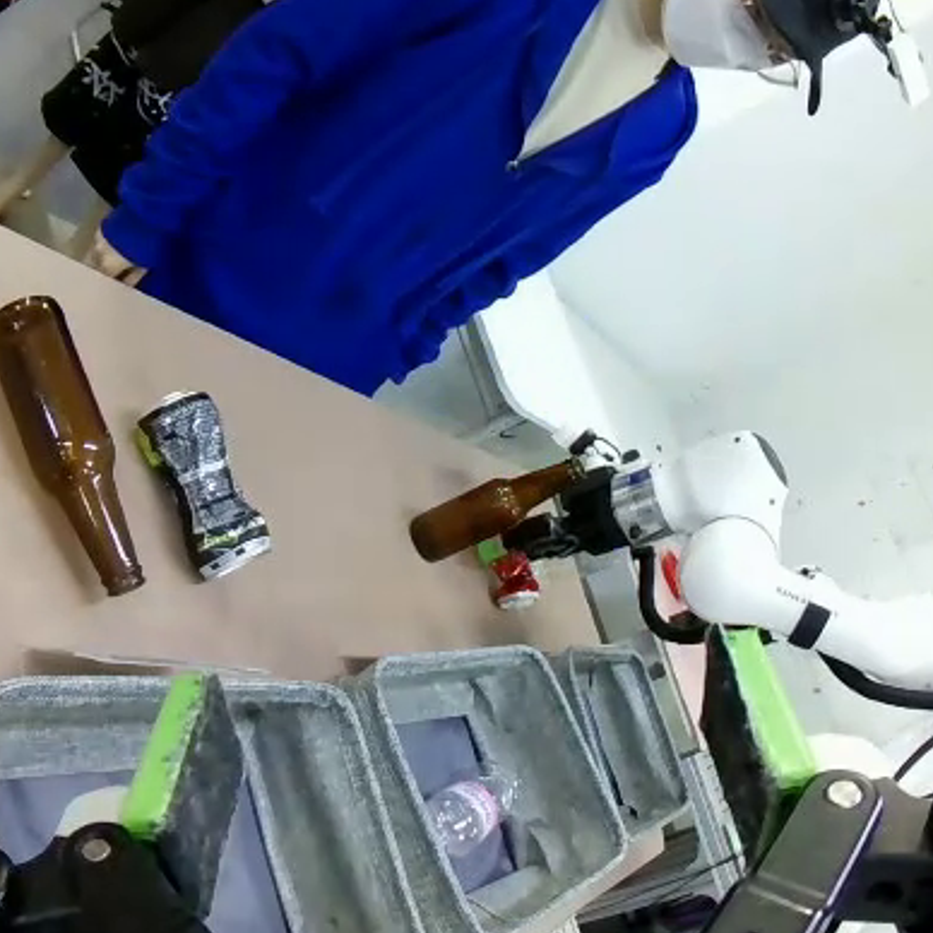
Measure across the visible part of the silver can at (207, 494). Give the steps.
True size: about 12.6 cm
Edges: (166, 400), (239, 565)
Size in the image = sqrt((239 - 166)^2 + (565 - 400)^2) = 180 px
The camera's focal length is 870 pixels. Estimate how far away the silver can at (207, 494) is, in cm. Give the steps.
Distance = focal length * true size / size in the image = 870 * 12.6 / 180 = 60.9 cm
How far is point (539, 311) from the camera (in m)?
1.958
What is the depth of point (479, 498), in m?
0.884
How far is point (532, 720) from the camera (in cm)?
81.0
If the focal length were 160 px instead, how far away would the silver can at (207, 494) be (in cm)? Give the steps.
Distance = focal length * true size / size in the image = 160 * 12.6 / 180 = 11.2 cm
